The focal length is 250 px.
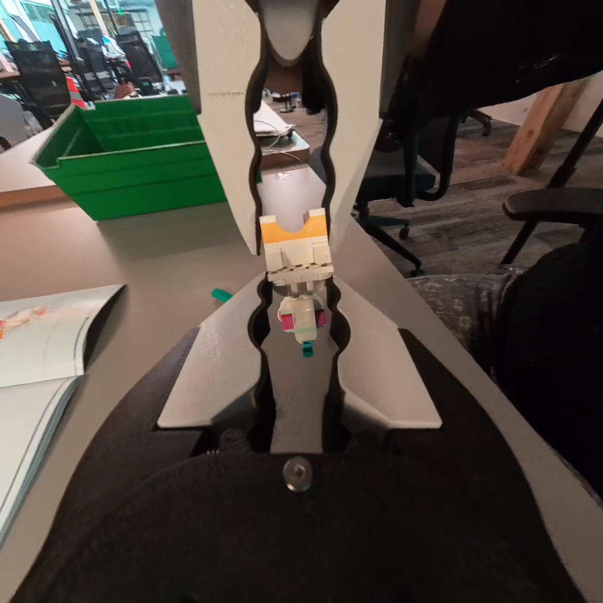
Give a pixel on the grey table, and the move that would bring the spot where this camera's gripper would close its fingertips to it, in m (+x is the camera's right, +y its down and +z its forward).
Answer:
[163,261], offset (-0.180, -0.038, 0.178)

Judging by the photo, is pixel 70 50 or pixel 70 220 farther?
pixel 70 50

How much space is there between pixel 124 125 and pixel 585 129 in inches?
39.79

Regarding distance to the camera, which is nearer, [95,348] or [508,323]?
[95,348]

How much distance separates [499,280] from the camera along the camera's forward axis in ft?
1.250

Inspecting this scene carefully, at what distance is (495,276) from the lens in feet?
1.292

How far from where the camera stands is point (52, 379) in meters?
0.218

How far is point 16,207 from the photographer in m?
0.476

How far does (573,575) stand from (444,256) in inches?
57.07

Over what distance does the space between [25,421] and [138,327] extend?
100 mm

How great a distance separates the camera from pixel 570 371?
0.212 metres

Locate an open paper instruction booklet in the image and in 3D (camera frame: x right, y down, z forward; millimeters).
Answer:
[49,342], at (-225, 37, 225)

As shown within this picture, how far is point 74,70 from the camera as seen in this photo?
349.6 cm

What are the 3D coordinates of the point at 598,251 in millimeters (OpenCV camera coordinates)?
(252, -42, 214)

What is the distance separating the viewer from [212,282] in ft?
0.969

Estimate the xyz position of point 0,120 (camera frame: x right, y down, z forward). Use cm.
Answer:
(-328.3, -198.0, 276.2)

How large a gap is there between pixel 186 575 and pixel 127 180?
0.462 meters

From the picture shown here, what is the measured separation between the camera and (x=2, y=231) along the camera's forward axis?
411mm

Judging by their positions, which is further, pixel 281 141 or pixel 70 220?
pixel 281 141
